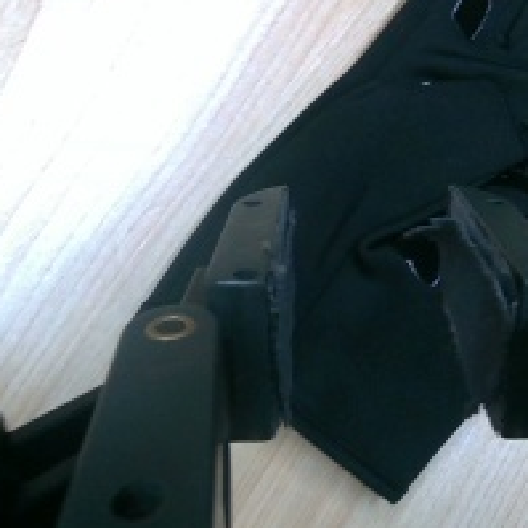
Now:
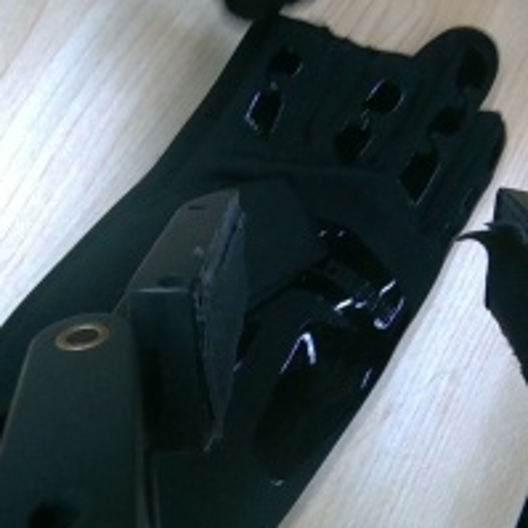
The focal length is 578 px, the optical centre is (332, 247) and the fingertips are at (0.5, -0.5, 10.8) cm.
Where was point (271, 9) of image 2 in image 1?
out of view
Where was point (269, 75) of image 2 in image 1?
out of view
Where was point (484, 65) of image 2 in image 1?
out of view
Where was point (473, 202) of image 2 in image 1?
out of view
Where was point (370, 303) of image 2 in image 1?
out of view
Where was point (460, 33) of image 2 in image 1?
out of view
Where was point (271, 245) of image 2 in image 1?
[476, 142]
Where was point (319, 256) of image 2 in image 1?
[521, 156]
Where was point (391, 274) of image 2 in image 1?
out of view
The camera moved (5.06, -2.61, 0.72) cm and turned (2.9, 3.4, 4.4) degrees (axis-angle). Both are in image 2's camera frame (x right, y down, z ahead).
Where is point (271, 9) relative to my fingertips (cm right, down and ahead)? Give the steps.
Same point in image 1: out of view, so can't triangulate
Depth by eye ≈ 18.9 cm
Right of the camera = (x - centre x) * depth / focal length = (271 - 332) * 18.9 / 578 = -2.0 cm
Down from the camera = (y - centre y) * depth / focal length = (9 - 247) * 18.9 / 578 = -7.8 cm
Offset = (right, down, depth) - fingertips = (-2.0, -7.8, 18.9) - (0.5, -0.5, 10.8) = (-2.5, -7.3, 8.1) cm
Between the fingers? no
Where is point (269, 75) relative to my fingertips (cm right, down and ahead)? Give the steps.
Same point in image 1: out of view, so can't triangulate
Depth by eye ≈ 18.9 cm
Right of the camera = (x - centre x) * depth / focal length = (269 - 332) * 18.9 / 578 = -2.1 cm
Down from the camera = (y - centre y) * depth / focal length = (75 - 247) * 18.9 / 578 = -5.6 cm
Offset = (right, down, depth) - fingertips = (-2.1, -5.6, 18.9) - (0.5, -0.5, 10.8) = (-2.6, -5.1, 8.1) cm
Between the fingers? no
